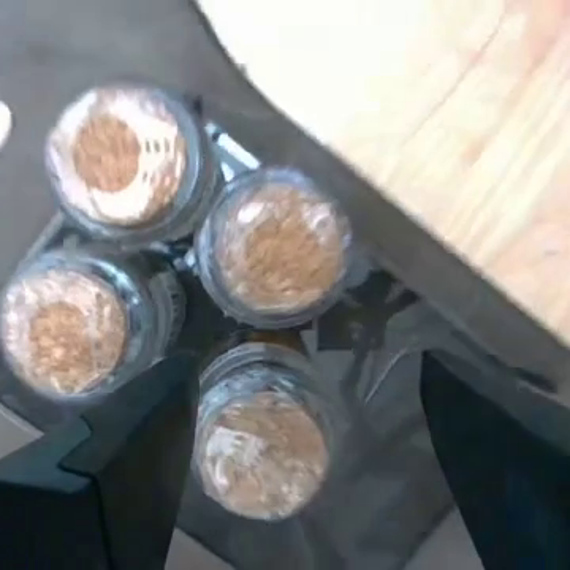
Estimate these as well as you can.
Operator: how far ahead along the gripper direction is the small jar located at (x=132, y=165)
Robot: 12 mm
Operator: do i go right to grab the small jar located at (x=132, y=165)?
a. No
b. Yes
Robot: a
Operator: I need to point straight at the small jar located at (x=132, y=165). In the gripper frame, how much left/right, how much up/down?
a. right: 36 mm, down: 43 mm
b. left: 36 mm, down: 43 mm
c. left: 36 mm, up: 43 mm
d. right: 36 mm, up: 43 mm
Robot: c
